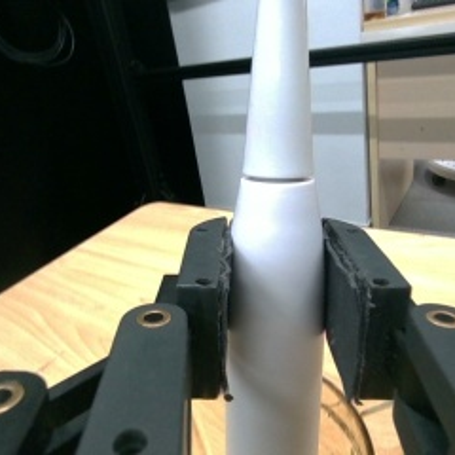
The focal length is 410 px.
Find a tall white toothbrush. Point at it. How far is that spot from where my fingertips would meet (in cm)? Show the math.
Where the fingertips would meet: at (270, 251), depth ~ 11.2 cm
Tall white toothbrush: at (275, 289), depth ~ 9.3 cm
Ahead = object depth - fingertip depth = 9.3 - 11.2 = -1.9 cm
Right of the fingertips ~ 0.0 cm
Down from the fingertips ~ 0.7 cm
Total distance = sqrt(ahead**2 + right**2 + down**2) = sqrt((-1.9)**2 + 0.0**2 + 0.7**2) = 2.0 cm
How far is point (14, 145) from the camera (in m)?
1.149
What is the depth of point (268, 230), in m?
0.092
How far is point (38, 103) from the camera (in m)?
1.201
